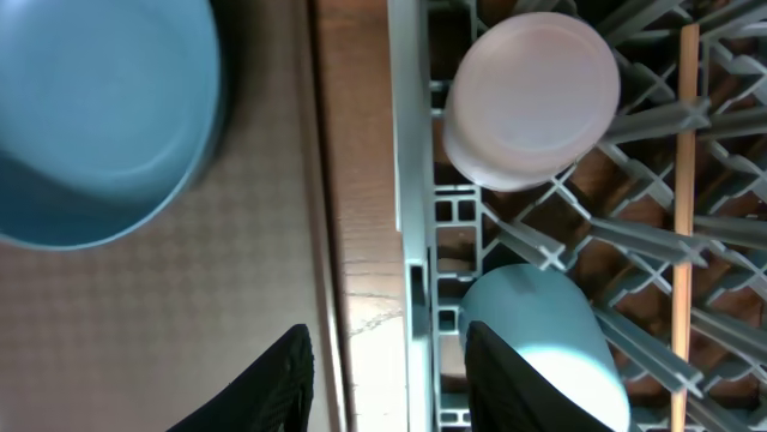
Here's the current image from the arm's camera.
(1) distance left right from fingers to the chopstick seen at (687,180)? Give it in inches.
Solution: 6.5 right
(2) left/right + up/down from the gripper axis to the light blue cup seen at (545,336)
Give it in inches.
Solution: 2.7 right and 1.7 down
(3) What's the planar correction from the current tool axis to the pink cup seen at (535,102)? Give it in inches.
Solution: 2.2 right and 2.0 up
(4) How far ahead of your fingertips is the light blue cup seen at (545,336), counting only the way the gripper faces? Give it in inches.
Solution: 2.2
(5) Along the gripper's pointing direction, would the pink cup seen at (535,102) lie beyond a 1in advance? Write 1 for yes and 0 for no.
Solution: 1
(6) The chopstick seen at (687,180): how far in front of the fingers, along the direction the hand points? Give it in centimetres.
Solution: 12.8
